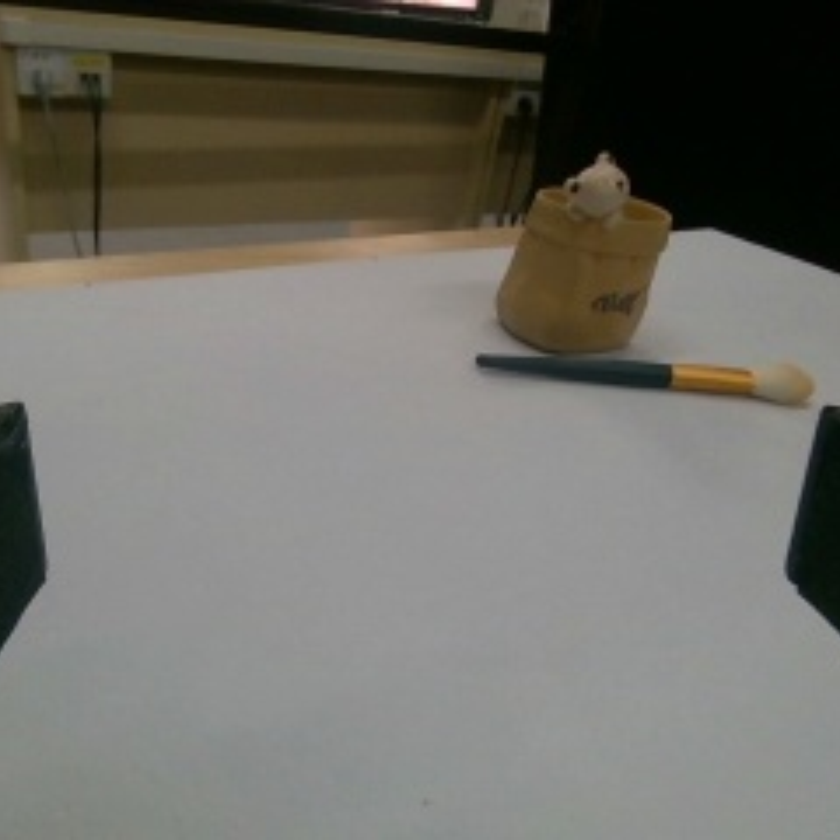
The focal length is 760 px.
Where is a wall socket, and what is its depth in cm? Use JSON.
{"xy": [54, 71], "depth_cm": 145.8}
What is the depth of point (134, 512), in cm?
26.3
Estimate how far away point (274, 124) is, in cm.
170.6
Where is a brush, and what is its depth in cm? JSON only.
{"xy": [775, 383], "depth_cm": 39.8}
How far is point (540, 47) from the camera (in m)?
1.784
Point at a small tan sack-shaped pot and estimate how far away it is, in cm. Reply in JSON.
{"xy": [575, 288], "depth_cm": 40.7}
